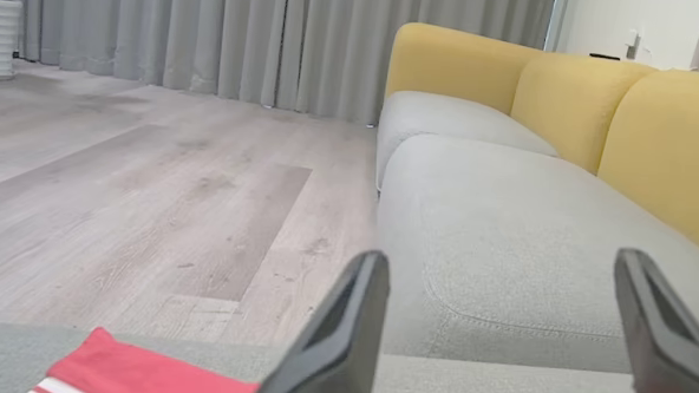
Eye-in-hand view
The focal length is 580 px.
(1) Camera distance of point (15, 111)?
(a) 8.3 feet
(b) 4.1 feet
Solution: a
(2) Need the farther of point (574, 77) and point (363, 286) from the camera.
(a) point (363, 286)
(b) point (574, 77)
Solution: b
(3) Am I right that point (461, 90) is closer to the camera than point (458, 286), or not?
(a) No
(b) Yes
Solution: a
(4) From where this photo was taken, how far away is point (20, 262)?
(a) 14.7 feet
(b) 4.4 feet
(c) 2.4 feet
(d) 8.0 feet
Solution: b
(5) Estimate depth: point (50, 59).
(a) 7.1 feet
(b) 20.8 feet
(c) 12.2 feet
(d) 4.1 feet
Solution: c
